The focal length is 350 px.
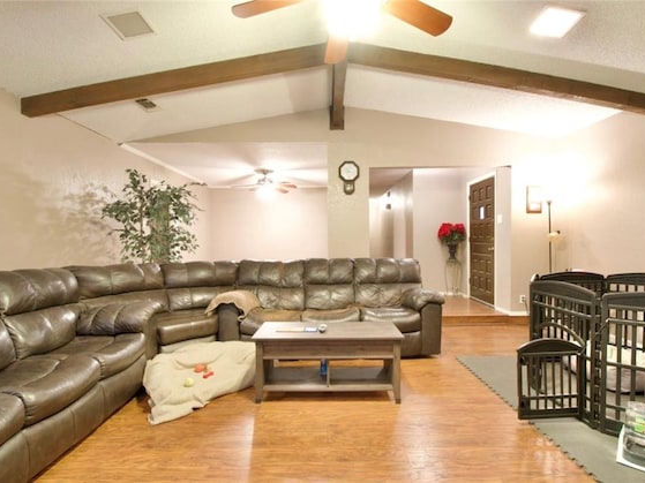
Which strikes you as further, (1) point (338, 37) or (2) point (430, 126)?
(2) point (430, 126)

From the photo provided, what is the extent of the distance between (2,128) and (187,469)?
319cm

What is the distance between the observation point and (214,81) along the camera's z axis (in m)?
3.43

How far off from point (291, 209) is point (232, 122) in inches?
140

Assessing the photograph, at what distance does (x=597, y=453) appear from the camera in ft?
6.30

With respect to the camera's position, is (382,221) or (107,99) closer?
(107,99)

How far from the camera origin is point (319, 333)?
2672 mm

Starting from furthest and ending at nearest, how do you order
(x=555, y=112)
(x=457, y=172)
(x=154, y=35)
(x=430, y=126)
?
(x=457, y=172), (x=430, y=126), (x=555, y=112), (x=154, y=35)

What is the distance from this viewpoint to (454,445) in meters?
2.05

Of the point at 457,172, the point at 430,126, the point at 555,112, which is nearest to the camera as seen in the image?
the point at 555,112

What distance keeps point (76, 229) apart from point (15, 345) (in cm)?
197

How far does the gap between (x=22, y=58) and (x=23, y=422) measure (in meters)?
2.69

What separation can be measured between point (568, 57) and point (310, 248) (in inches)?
239

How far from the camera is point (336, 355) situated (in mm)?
2610

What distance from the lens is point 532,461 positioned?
189cm

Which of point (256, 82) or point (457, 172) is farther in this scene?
point (457, 172)

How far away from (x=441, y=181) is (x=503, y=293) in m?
2.47

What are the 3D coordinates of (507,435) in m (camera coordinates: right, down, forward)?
(1.15, 1.21, 2.14)

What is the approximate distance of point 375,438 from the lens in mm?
2120

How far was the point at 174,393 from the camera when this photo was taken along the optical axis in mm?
2503

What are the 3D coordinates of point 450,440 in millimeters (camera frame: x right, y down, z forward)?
(777, 1210, 2092)

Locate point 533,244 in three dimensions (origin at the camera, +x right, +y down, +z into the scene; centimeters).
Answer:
(299, 5, 486)

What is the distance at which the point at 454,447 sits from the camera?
202 cm
